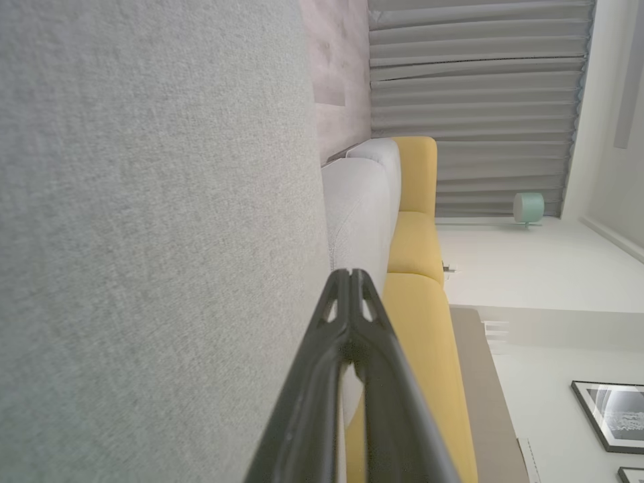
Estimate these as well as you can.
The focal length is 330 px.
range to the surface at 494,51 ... 3.0 m.
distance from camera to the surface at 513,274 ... 2.2 m.
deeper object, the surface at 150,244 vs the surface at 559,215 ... The surface at 559,215.
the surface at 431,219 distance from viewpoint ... 2.7 m.
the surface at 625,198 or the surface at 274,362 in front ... The surface at 274,362.
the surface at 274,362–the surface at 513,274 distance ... 2.4 m.
